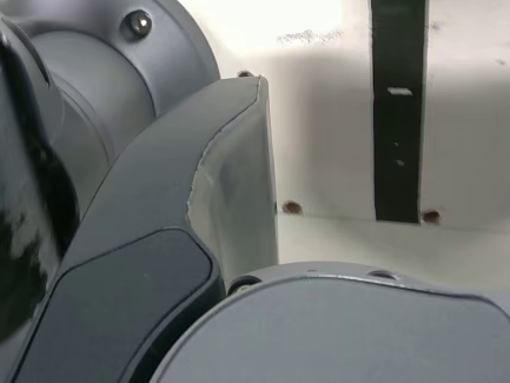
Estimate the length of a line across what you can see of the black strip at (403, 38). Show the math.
True size ≈ 2.0 cm
Edge pixels: (371, 38), (426, 38)
Size in pixels = 426 - 371 = 55 px
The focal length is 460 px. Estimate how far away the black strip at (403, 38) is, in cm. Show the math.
Distance from the camera = focal length × true size / size in pixels = 460 × 2.0 / 55 = 16.7 cm
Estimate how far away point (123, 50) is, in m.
0.178
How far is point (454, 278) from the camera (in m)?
0.224
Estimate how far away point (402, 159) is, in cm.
19.7
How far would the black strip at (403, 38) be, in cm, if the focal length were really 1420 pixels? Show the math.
Distance from the camera = focal length × true size / size in pixels = 1420 × 2.0 / 55 = 51.6 cm
